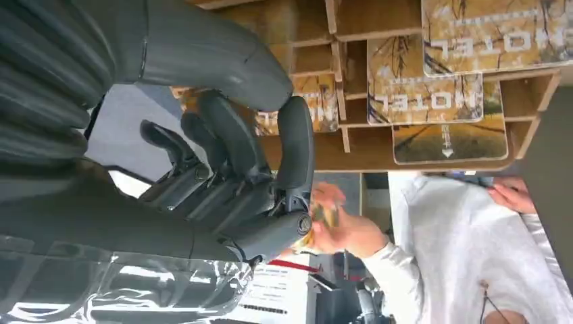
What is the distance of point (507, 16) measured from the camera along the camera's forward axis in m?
0.121

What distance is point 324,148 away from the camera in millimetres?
208

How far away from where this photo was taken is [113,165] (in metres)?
1.916

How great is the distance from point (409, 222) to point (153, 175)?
1781mm

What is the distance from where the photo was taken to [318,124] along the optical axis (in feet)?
0.589

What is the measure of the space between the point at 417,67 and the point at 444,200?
2.450 feet

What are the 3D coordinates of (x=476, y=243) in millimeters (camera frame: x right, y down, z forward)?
(488, 204, 744)

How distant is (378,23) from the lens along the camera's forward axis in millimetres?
138

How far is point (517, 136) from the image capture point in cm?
16.6

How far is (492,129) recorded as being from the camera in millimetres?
150

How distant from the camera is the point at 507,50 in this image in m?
0.121

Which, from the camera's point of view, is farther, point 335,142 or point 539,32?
point 335,142

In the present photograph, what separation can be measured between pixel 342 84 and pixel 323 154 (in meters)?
0.059

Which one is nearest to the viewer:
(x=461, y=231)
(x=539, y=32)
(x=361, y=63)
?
(x=539, y=32)

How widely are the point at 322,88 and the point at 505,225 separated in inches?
31.83

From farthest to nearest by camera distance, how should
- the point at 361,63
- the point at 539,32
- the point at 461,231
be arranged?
the point at 461,231, the point at 361,63, the point at 539,32

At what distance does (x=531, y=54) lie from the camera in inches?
4.68

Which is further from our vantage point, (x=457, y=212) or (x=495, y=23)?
(x=457, y=212)

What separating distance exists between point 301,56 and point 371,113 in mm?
49

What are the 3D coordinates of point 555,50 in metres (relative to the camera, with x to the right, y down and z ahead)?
(0.108, -0.046, 0.117)

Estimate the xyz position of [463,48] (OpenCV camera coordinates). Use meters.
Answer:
(0.076, -0.050, 0.126)

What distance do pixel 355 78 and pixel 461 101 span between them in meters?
0.055
